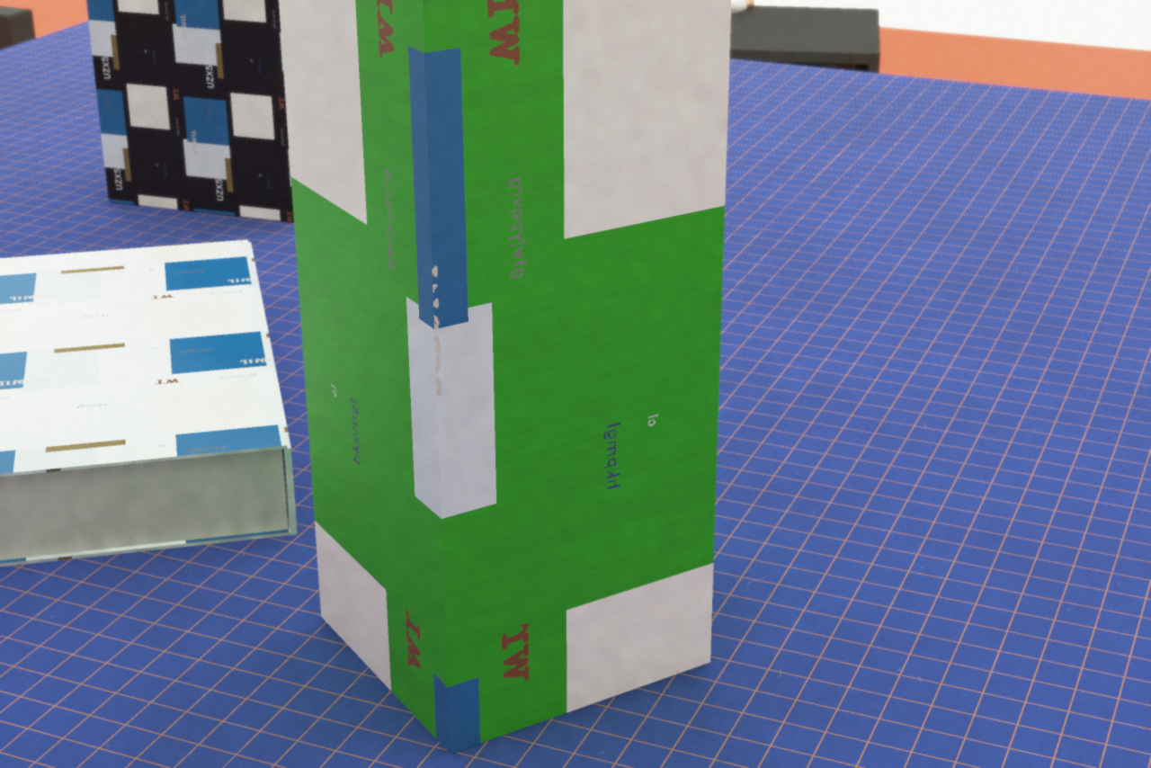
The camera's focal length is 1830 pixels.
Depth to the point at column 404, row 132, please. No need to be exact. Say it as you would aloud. Thirty-eight centimetres.
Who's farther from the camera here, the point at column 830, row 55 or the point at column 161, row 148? The point at column 830, row 55.
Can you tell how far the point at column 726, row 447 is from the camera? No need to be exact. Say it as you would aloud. Fifty-nine centimetres.
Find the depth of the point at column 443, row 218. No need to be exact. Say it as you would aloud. Thirty-eight centimetres.
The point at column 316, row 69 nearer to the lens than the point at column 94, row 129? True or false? True.
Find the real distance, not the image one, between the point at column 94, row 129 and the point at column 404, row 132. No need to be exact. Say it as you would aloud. Fifty-nine centimetres.
